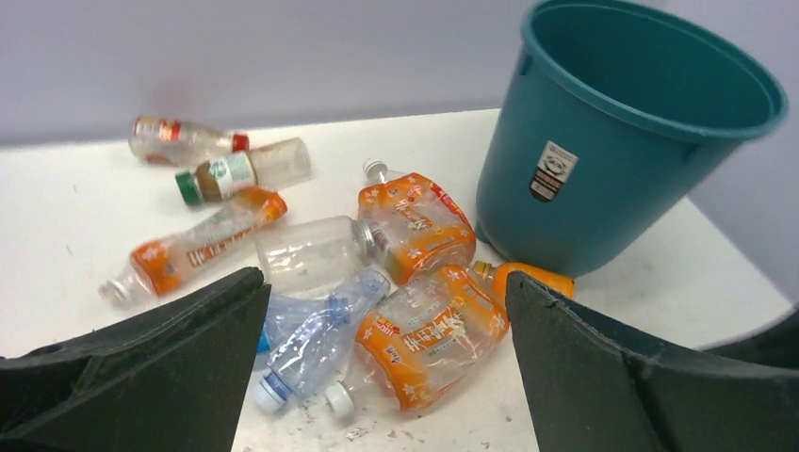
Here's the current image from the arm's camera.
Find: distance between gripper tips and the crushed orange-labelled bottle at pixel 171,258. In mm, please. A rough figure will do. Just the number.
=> 366
